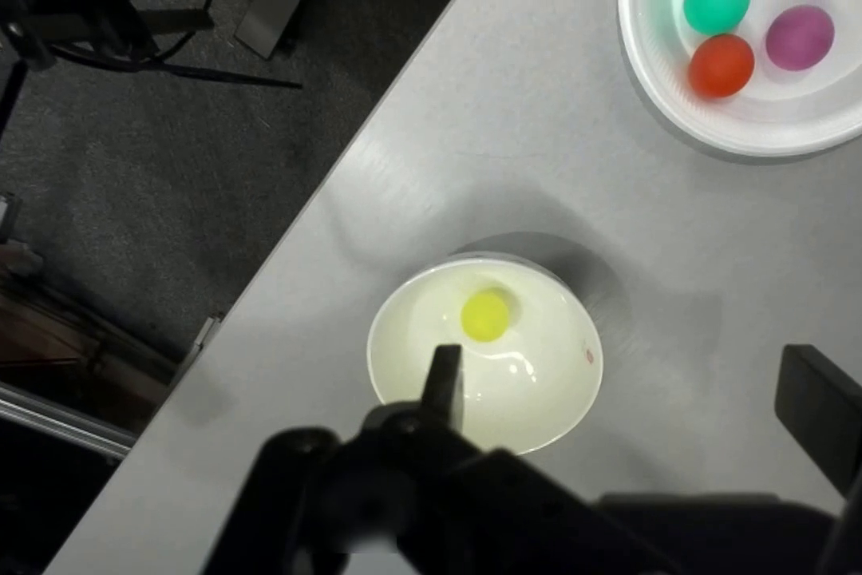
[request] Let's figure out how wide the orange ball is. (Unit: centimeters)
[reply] Maybe 4.0 centimeters.
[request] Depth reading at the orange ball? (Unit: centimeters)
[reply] About 37.4 centimeters.
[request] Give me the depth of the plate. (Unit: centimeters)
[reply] Roughly 39.8 centimeters.
